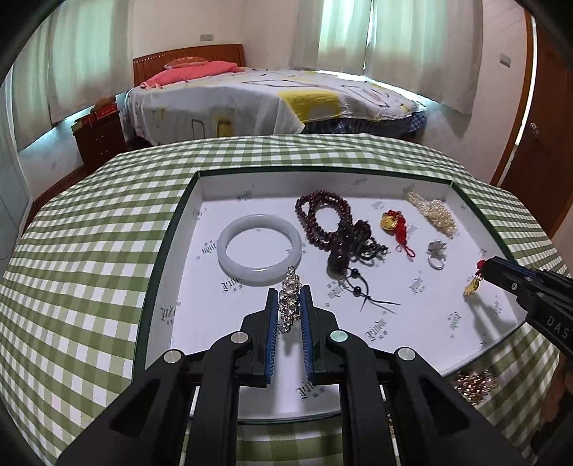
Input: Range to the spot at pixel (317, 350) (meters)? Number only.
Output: 0.071
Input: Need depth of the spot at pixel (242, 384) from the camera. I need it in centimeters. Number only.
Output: 6.2
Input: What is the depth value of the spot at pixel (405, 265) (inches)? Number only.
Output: 7.0
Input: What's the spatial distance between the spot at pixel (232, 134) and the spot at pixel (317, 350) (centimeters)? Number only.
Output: 63.9
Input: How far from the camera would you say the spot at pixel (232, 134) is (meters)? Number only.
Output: 0.577
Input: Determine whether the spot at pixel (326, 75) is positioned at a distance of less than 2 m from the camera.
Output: yes
